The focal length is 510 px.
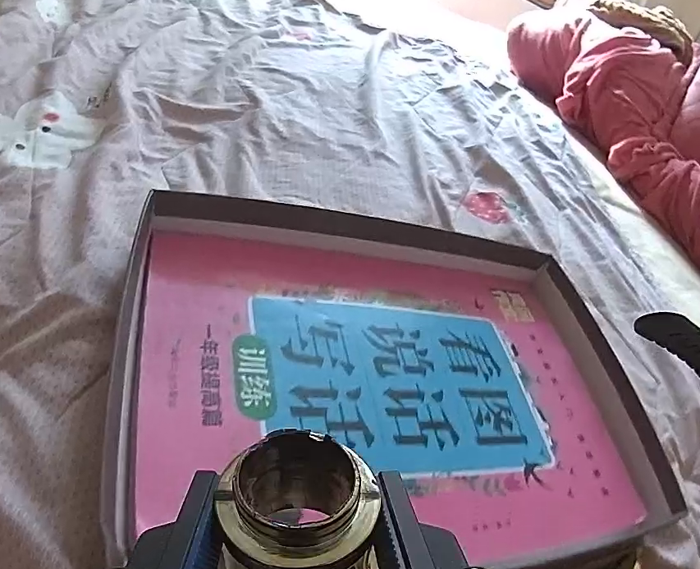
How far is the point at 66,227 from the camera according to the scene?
10.62 inches

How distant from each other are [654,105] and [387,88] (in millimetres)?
582

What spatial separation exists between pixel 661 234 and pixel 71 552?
85.4 cm

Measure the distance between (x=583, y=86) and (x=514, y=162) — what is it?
1.398ft

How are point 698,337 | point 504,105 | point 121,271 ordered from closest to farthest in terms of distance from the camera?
1. point 698,337
2. point 121,271
3. point 504,105

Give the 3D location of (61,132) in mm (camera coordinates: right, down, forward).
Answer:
(-226, -130, 348)

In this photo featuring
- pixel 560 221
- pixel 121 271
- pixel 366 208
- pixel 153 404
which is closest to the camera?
pixel 153 404

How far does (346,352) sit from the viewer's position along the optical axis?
10.71 inches

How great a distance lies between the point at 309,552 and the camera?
87mm

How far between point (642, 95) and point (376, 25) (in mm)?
522

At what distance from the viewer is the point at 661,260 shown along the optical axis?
0.623m

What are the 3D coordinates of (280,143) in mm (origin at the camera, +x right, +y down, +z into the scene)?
(-60, -127, 439)

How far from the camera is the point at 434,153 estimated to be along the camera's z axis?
1.750 ft

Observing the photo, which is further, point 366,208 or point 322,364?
point 366,208

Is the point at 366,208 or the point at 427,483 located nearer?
the point at 427,483

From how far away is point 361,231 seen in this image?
0.334m

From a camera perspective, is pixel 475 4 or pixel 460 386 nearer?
pixel 460 386

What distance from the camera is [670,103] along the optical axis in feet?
2.705

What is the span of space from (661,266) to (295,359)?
580 mm

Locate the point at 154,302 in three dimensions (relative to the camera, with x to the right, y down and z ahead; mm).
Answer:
(-102, 8, 252)

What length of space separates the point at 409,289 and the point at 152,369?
0.176 meters

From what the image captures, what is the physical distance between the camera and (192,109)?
17.28 inches

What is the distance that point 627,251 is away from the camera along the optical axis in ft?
1.830
